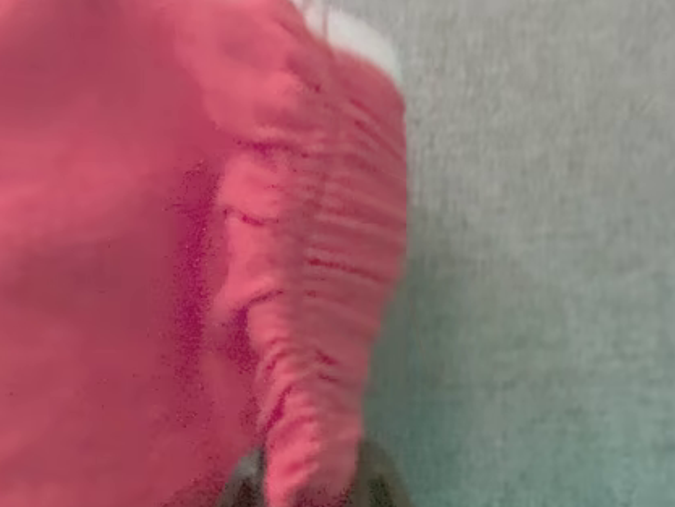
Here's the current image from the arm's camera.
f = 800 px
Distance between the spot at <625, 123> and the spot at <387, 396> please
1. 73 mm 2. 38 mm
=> 1
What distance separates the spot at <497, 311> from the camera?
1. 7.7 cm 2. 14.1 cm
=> 2
